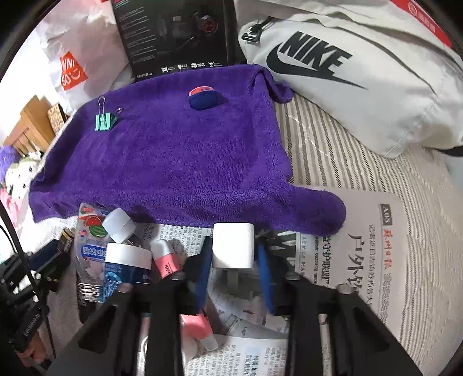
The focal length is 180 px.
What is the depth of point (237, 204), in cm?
10.4
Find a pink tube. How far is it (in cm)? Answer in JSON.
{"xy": [196, 325], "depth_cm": 9.1}
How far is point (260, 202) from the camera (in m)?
0.102
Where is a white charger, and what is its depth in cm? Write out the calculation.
Location: (232, 239)
Endpoints: (212, 245), (253, 245)
Size in the image = 253 - 212 = 41 px
Actual size ≈ 2.4 cm
Distance from the camera = focal length · actual size / size in the image = 180 · 2.4 / 41 = 10.5 cm
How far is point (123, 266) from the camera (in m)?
0.091
